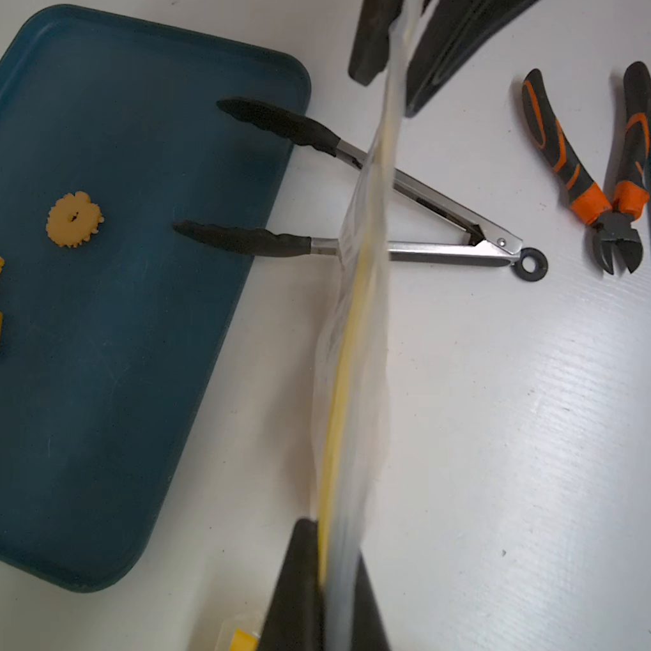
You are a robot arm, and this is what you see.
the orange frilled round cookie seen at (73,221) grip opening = 0.04 m
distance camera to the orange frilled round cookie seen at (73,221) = 0.32 m
